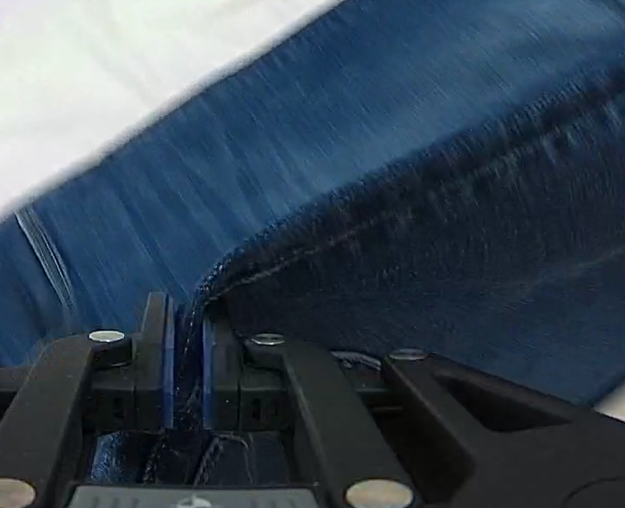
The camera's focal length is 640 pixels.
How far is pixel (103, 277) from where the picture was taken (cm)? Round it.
36 centimetres
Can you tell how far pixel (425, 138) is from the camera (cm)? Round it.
35 centimetres
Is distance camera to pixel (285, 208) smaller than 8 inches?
no
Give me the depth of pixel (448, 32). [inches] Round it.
15 inches
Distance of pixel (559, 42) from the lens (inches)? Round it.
14 inches
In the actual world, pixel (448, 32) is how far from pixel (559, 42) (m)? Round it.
0.07 metres
